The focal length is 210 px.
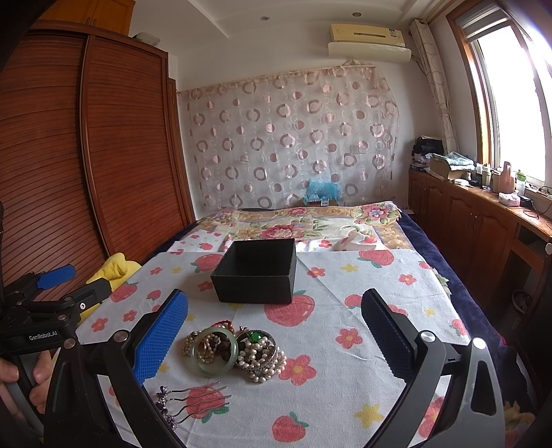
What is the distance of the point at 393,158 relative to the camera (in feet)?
6.086

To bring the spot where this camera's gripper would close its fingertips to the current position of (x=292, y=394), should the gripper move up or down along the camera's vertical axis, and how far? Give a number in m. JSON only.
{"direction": "down", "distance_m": 0.142}

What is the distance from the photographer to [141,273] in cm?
45.9

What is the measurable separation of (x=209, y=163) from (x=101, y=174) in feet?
5.183

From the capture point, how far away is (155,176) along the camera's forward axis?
3.767ft

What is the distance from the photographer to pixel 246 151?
2.116 meters

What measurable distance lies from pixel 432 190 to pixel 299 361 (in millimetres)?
1889

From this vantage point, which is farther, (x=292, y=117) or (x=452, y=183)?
(x=292, y=117)

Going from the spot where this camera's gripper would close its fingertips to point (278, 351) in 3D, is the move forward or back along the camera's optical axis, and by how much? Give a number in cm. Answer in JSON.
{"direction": "forward", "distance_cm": 10.1}

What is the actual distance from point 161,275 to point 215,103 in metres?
2.156

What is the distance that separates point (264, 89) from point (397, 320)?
7.597ft

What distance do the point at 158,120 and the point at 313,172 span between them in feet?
5.100

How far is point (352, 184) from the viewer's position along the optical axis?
2.064 m

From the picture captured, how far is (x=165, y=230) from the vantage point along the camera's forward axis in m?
1.242

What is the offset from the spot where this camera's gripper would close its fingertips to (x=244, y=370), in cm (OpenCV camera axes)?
(-3.7, 12.5, 8.0)

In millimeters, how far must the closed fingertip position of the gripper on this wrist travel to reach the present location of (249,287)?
204

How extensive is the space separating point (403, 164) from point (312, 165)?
1007mm

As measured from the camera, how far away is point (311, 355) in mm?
231

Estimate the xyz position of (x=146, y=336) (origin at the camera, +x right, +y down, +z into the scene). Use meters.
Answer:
(-0.052, 0.042, 0.067)

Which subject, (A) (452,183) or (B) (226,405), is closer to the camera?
(B) (226,405)

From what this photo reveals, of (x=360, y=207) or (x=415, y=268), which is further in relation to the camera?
(x=360, y=207)

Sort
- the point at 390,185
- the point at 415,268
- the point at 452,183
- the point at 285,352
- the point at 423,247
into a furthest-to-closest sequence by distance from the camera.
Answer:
the point at 390,185
the point at 452,183
the point at 423,247
the point at 415,268
the point at 285,352

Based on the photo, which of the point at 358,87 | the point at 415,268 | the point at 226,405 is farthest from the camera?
the point at 358,87

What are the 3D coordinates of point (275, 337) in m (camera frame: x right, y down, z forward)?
(0.001, 0.145, 0.267)

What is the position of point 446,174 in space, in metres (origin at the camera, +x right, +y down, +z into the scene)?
(1.337, -0.448, 1.210)

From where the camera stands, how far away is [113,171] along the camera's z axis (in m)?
0.806

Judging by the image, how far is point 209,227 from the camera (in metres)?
1.349
